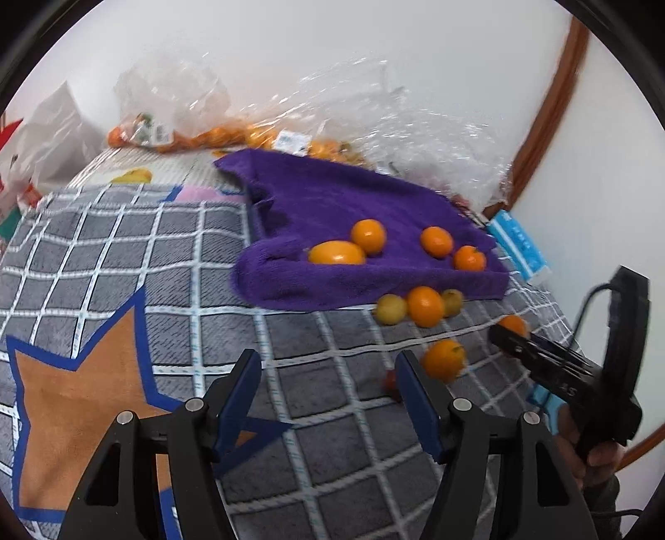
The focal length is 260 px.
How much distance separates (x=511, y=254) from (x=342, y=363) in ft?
1.48

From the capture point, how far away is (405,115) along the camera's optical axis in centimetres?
36.6

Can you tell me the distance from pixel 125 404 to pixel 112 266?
10.6 centimetres

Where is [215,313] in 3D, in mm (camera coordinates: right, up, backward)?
(-71, -16, -150)

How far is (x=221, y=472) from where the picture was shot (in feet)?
0.29

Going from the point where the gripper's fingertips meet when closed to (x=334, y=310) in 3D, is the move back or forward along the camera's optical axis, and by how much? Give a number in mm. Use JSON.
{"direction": "forward", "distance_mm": 57}

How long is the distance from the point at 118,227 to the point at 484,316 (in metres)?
0.39

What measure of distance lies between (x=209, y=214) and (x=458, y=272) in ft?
0.79

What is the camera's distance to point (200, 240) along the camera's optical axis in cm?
18.4

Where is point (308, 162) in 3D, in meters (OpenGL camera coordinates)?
(-0.026, 0.162, -0.299)

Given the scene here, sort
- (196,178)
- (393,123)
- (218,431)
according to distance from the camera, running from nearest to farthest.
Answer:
(218,431), (196,178), (393,123)

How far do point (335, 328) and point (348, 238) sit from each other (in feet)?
0.37

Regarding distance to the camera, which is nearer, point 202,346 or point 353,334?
point 202,346

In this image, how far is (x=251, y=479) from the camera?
92 millimetres

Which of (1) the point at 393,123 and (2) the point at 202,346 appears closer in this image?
(2) the point at 202,346

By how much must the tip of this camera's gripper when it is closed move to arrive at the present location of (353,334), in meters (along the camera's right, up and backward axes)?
(0.017, 0.003, -0.047)

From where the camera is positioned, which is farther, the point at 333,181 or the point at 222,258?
the point at 333,181

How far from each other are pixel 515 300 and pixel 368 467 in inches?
13.22

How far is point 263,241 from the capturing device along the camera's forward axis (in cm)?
14.5

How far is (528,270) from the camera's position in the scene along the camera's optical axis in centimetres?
37.6

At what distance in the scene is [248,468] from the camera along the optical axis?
9.5cm

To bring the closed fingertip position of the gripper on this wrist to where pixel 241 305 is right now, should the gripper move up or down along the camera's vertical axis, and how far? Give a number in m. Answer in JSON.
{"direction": "up", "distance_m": 0.024}

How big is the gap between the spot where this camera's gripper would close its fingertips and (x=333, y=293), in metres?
0.05

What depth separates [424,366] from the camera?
0.17 metres

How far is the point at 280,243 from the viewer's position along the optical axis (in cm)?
14.7

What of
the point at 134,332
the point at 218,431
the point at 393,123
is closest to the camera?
the point at 218,431

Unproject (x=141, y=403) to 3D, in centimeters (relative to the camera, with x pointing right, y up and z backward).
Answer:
(-9.7, -5.9, -9.6)
